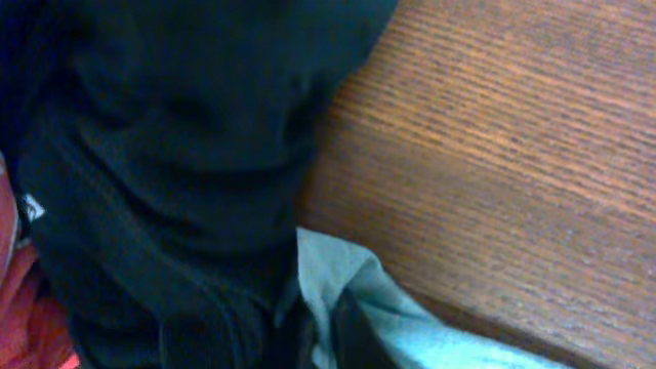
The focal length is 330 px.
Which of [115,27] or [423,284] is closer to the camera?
[115,27]

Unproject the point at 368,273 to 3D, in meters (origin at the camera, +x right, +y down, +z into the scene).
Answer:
(0.012, 0.026, 0.097)

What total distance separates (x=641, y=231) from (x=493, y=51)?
65mm

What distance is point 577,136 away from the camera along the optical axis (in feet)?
0.31

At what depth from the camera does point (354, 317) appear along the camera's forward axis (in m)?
0.07

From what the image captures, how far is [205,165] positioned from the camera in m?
0.08

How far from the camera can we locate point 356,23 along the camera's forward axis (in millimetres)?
91

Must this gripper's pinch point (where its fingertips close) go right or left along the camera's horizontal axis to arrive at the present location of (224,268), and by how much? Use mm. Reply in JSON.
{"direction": "left", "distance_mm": 25}

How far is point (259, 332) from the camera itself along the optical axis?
8.7 centimetres

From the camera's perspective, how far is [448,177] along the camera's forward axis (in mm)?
99

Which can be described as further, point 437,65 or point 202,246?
point 437,65

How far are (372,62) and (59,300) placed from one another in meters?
0.11

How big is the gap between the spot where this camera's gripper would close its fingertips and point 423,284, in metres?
0.03

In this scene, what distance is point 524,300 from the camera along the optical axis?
0.09 metres

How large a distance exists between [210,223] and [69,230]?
0.04 metres

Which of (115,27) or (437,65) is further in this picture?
(437,65)

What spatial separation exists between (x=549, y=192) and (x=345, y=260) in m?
0.06

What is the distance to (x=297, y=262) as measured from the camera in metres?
0.09

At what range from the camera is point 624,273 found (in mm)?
90

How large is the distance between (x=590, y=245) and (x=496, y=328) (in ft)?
0.12

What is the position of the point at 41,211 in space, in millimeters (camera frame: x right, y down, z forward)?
(-74, 7, 85)

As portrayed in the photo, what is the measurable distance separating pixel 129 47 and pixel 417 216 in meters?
0.09

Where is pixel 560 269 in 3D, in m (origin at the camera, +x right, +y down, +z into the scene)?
(0.065, 0.024, 0.093)

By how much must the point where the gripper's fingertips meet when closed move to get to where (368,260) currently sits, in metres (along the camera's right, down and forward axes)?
(0.013, -0.012, 0.002)
